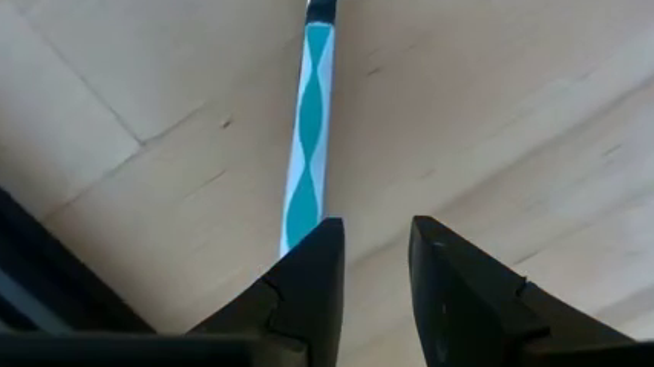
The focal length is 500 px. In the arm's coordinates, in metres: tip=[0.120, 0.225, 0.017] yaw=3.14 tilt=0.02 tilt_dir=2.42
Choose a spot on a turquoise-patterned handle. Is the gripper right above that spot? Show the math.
Turquoise-patterned handle: pixel (307, 162)
Going straight down, the gripper lands at: (368, 179)
Error right in the image ≈ -0.017 m
Error up in the image ≈ 0.008 m
Image right, in the arm's axes = (cos(yaw), sin(yaw)) = (cos(3.14), sin(3.14)) = (-1.000, 0.002)
Image up, in the arm's axes = (-sin(yaw), cos(yaw)) = (-0.002, -1.000)
Move = error right · image right + error up · image up = -0.017 · (-1.000, 0.002) + 0.008 · (-0.002, -1.000) = (0.017, -0.008) m
Target = tip + move = (0.120, 0.225) + (0.017, -0.008) = (0.137, 0.217) m
Length of the move = √(0.017² + (-0.008)²) = 0.019 m
Lined up (within 0.02 m)? 0.019 < 0.02, so yes
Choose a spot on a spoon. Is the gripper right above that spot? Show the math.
Spoon: pixel (300, 202)
Going straight down, the gripper lands at: (368, 179)
Error right in the image ≈ -0.019 m
Error up in the image ≈ -0.004 m
Image right, in the arm's axes = (cos(yaw), sin(yaw)) = (cos(3.14), sin(3.14)) = (-1.000, 0.002)
Image up, in the arm's axes = (-sin(yaw), cos(yaw)) = (-0.002, -1.000)
Move = error right · image right + error up · image up = -0.019 · (-1.000, 0.002) + (-0.004) · (-0.002, -1.000) = (0.019, 0.004) m
Target = tip + move = (0.120, 0.225) + (0.019, 0.004) = (0.139, 0.229) m
Length of the move = √(0.019² + 0.004²) = 0.019 m
Lined up (within 0.02 m)? 0.019 < 0.02, so yes
